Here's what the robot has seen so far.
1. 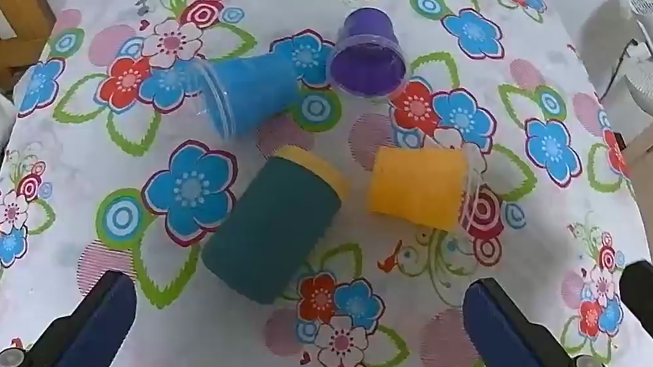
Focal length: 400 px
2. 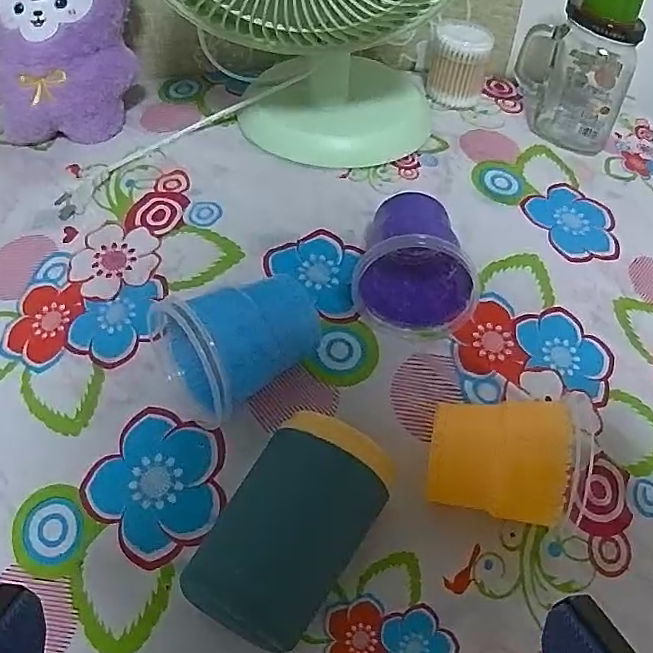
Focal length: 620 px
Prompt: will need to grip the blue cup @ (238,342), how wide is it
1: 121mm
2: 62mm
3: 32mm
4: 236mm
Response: 2

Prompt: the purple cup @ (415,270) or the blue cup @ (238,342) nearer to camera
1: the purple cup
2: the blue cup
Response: 2

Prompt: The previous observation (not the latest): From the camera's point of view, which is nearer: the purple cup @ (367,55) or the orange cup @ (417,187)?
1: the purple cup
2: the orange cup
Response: 2

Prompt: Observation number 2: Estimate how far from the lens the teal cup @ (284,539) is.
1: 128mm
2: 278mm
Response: 2

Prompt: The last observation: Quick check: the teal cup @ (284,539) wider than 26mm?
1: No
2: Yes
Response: 2

